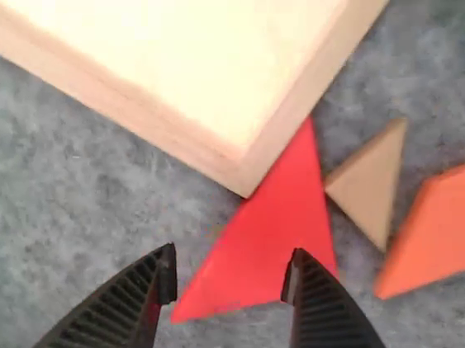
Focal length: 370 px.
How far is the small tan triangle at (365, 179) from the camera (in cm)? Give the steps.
Physical span ≈ 2.4 cm
Edge pixels: (330, 174), (396, 185)
Span in pixels = √((396 − 330)² + (185 − 174)²) = 67 px
Distance from the camera = focal length × physical span / span in pixels = 370 × 2.4 / 67 = 13.3 cm
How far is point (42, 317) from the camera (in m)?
0.168
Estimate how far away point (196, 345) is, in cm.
17.3
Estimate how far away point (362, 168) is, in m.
0.135
